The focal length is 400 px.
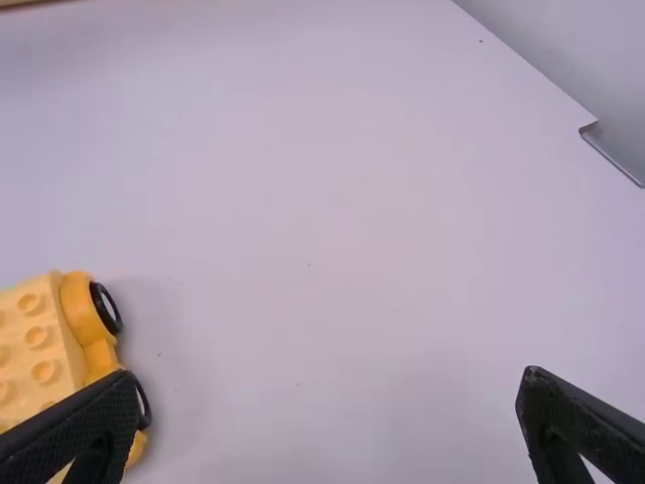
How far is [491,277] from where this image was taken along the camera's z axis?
0.23 m

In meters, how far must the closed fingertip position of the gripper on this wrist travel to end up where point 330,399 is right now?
0.10

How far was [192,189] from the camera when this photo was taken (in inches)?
9.77

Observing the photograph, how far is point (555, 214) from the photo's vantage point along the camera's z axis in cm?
25.9

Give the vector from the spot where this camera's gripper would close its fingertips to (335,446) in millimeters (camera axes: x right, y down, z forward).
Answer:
(4, 55, 83)

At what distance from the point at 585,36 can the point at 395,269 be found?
10.70 inches

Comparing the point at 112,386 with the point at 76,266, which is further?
the point at 76,266

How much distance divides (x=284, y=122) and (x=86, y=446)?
0.25 meters

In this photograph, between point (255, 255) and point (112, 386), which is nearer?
point (112, 386)

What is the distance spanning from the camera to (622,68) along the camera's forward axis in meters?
0.31

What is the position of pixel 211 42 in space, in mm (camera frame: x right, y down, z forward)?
(-94, -171, 328)

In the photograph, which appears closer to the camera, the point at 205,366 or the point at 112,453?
the point at 112,453

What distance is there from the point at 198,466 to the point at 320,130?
8.58 inches

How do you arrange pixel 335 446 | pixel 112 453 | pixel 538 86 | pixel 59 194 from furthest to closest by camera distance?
pixel 538 86 → pixel 59 194 → pixel 335 446 → pixel 112 453

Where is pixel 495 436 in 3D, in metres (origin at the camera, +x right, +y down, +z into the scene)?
(0.081, 0.089, 0.185)

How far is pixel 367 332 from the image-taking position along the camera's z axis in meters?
0.21

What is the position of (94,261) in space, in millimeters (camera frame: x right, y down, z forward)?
(-127, 8, 217)

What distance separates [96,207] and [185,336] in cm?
10.3

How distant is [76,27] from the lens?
12.84 inches

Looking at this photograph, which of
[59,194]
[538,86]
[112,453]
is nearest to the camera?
[112,453]

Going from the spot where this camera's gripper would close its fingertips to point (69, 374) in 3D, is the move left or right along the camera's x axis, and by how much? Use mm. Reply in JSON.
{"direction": "left", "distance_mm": 97}

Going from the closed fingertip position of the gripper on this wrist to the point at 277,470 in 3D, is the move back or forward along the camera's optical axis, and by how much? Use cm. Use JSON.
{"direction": "forward", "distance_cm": 7.7}

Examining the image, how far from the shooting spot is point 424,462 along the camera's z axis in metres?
0.18

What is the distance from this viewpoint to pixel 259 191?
251mm

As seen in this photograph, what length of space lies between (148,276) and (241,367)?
0.240ft

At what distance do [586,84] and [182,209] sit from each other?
0.34 m

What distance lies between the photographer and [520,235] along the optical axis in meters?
0.25
